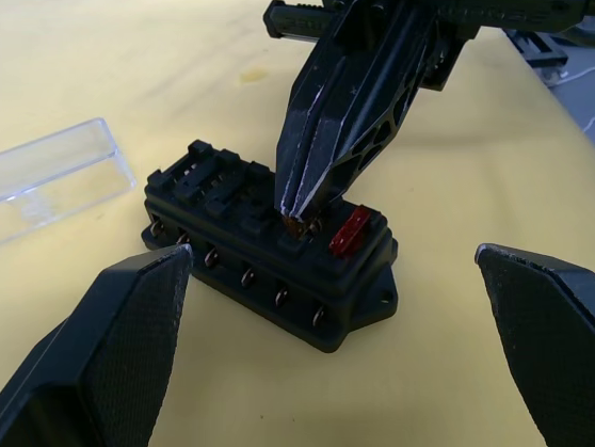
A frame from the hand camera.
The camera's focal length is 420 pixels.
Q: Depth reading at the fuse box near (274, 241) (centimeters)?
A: 13.2
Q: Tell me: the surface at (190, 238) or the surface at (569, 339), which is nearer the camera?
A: surface at (569, 339)
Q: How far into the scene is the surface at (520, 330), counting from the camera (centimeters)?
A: 8.6
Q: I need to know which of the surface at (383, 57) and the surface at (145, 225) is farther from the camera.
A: surface at (145, 225)
